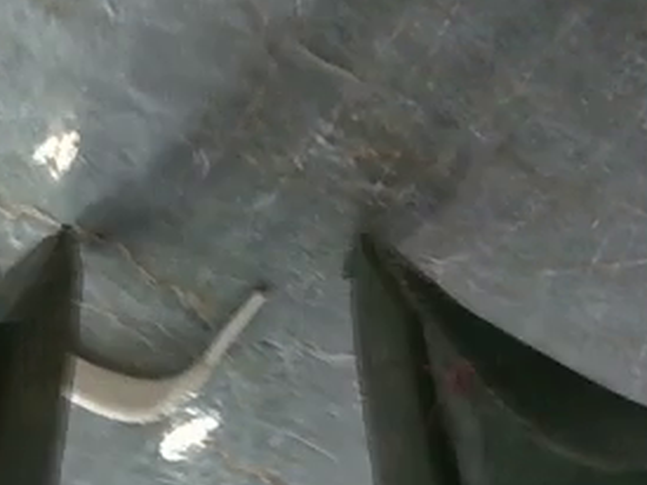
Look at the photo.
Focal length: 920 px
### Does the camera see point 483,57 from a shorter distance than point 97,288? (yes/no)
Yes.

